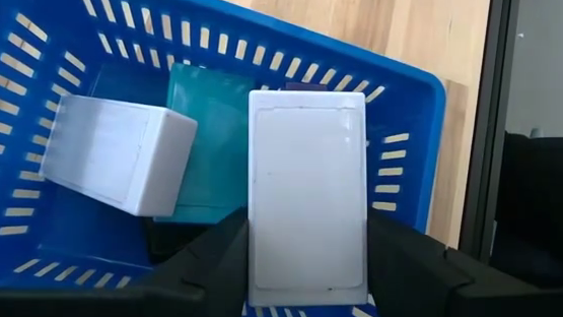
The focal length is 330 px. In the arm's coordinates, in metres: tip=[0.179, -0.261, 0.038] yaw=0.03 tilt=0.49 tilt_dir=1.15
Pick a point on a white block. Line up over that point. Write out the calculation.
White block: pixel (117, 152)
Spot straight below the gripper: (307, 218)
Offset right in the picture ~ -0.061 m
Offset up in the picture ~ 0.022 m
Picture right, in the arm's axes = (cos(yaw), sin(yaw)) = (cos(0.03), sin(0.03)) = (1.000, 0.030)
Picture up, in the arm's axes = (-sin(yaw), cos(yaw)) = (-0.030, 1.000)
Move = offset right * picture right + offset up * picture up = -0.061 * (1.000, 0.030) + 0.022 * (-0.030, 1.000) = (-0.062, 0.020) m
Target = tip + move = (0.179, -0.261) + (-0.062, 0.020) = (0.117, -0.241) m
Length of the move = sqrt((-0.062)**2 + 0.020**2) = 0.065 m
Lined up to begin with (within 0.02 m)? 0.065 >= 0.02, so no
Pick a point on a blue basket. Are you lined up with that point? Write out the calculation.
Blue basket: pixel (38, 238)
Spot straight below the gripper: (307, 218)
Offset right in the picture ~ -0.100 m
Offset up in the picture ~ -0.010 m
Picture right, in the arm's axes = (cos(yaw), sin(yaw)) = (cos(0.03), sin(0.03)) = (1.000, 0.030)
Picture up, in the arm's axes = (-sin(yaw), cos(yaw)) = (-0.030, 1.000)
Move = offset right * picture right + offset up * picture up = -0.100 * (1.000, 0.030) + (-0.010) * (-0.030, 1.000) = (-0.100, -0.013) m
Target = tip + move = (0.179, -0.261) + (-0.100, -0.013) = (0.079, -0.274) m
Length of the move = sqrt((-0.100)**2 + (-0.013)**2) = 0.101 m
Lined up (within 0.02 m)? 0.101 >= 0.02, so no
